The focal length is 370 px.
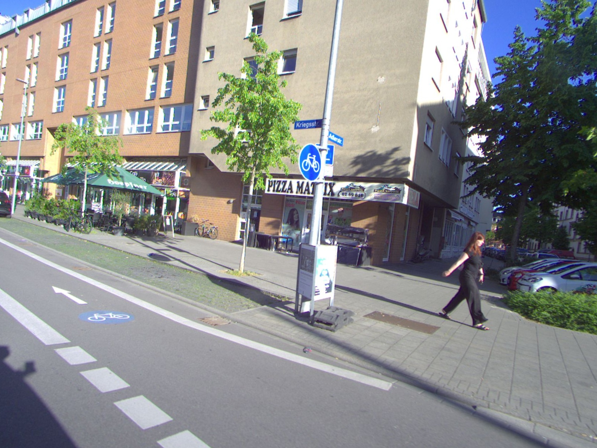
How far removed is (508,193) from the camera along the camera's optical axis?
1831cm

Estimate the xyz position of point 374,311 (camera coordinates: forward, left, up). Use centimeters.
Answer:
(755, -155, -173)

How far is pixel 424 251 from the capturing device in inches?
876

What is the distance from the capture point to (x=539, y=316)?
8.70 meters

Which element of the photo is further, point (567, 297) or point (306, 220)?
point (306, 220)

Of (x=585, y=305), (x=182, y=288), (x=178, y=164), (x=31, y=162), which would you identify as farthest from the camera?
(x=31, y=162)

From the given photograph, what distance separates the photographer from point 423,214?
26807 mm

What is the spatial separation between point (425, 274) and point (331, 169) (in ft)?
33.7

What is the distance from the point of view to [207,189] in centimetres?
2267

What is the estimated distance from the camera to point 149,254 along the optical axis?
1263 centimetres

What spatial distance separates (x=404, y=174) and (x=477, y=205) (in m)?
32.9

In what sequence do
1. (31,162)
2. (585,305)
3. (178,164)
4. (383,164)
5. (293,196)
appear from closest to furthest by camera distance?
(585,305), (383,164), (293,196), (178,164), (31,162)

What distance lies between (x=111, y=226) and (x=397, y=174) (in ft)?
45.7

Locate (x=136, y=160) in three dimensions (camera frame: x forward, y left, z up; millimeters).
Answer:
(26981, 12106, 4563)

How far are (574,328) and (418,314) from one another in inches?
135

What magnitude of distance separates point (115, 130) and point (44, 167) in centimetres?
1132

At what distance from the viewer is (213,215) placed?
73.1 ft

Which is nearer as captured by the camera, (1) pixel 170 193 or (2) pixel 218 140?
(2) pixel 218 140

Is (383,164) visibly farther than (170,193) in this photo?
No

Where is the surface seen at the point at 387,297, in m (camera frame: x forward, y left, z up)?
(9.33, -2.23, -1.78)

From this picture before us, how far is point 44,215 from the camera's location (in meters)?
20.4

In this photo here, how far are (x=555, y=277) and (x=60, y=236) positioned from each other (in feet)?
62.5

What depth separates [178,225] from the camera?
912 inches
